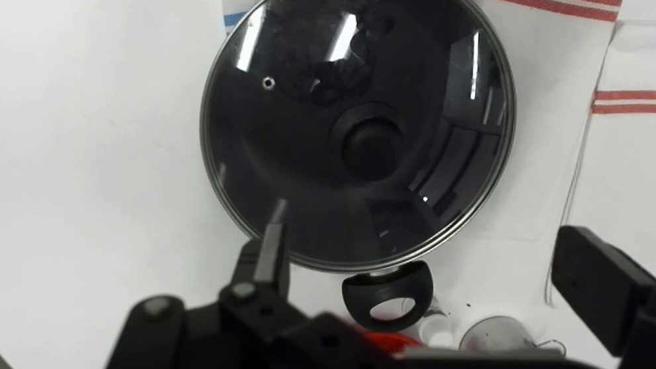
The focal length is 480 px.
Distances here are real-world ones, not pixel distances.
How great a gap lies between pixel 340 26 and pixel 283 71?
0.168 feet

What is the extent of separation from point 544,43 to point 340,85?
0.252 meters

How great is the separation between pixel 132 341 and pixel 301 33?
278 mm

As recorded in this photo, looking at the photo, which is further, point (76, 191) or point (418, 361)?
point (76, 191)

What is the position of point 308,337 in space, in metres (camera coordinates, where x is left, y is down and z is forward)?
(0.004, 0.030, 0.094)

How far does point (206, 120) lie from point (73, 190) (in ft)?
0.680

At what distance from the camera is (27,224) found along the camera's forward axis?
0.488 m

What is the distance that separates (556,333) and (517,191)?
8.42 inches

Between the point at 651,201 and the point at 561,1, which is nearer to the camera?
the point at 561,1

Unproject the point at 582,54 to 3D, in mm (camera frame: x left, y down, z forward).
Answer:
(-256, -131, 488)

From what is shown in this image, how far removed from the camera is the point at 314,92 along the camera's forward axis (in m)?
0.352

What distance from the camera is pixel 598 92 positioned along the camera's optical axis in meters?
0.506

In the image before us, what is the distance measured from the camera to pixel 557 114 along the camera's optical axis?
50.9 centimetres

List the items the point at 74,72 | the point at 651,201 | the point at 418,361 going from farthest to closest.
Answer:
the point at 651,201, the point at 74,72, the point at 418,361

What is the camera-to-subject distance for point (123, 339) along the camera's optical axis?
99 millimetres

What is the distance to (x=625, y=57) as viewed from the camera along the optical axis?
1.622ft

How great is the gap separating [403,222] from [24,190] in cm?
36.8

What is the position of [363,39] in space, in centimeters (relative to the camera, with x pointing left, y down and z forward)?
(-2.6, -10.3, 34.5)

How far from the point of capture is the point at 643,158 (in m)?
0.540

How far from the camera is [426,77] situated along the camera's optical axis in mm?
363

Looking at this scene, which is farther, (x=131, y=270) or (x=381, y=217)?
(x=131, y=270)

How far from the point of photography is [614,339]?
0.129 metres

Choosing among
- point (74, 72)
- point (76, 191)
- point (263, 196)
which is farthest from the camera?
point (76, 191)
